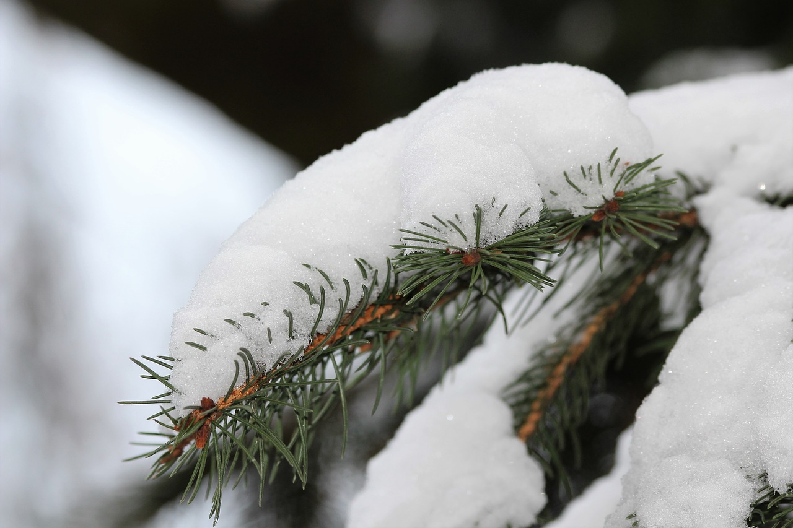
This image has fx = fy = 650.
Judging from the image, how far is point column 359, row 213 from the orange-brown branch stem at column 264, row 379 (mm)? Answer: 56 mm.
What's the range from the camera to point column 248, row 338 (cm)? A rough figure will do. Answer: 18 cm.
